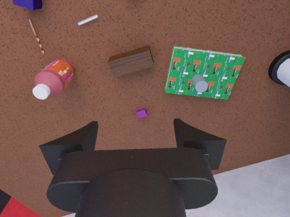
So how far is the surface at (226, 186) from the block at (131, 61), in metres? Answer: 0.572 m
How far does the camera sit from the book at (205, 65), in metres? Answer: 0.464 m
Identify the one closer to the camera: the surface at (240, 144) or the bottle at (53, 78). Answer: the bottle at (53, 78)
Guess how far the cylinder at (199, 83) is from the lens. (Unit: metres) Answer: 0.445 m
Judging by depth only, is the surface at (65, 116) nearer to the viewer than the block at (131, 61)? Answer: no
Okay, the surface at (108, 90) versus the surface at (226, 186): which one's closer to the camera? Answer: the surface at (108, 90)
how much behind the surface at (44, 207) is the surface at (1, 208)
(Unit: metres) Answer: 1.052 m
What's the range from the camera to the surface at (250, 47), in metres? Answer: 0.463 m
